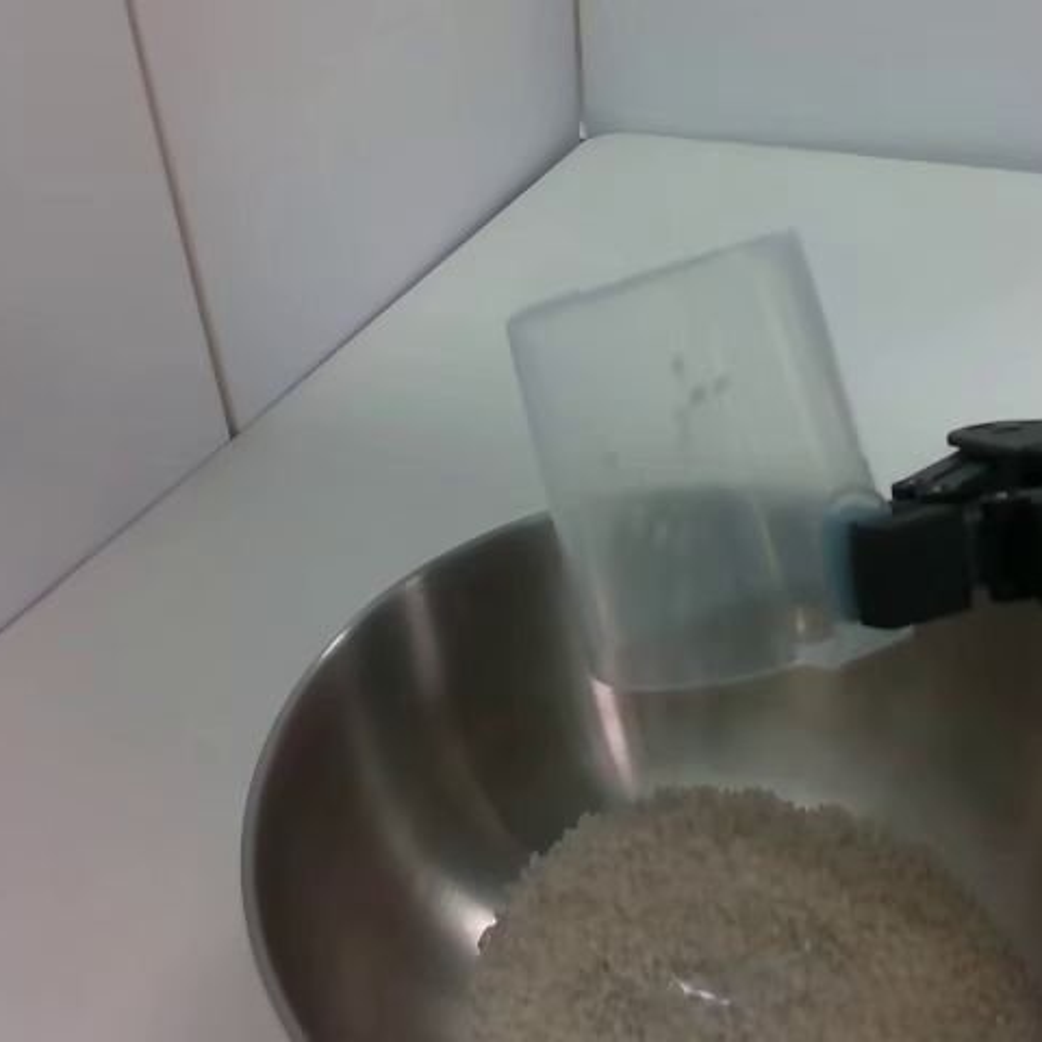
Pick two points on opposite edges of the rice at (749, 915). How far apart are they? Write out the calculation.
Actual size ~ 12.8 cm
Edge pixels: (502, 915), (984, 915)
Size in the image = 984 - 502 = 482 px
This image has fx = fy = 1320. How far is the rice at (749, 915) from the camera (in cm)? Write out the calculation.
Depth = focal length * actual size / size in the image = 1320 * 12.8 / 482 = 35.1 cm
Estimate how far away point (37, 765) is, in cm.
43.1
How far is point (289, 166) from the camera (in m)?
0.583
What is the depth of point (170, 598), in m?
0.496
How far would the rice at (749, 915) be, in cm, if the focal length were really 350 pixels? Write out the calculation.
Depth = focal length * actual size / size in the image = 350 * 12.8 / 482 = 9.3 cm
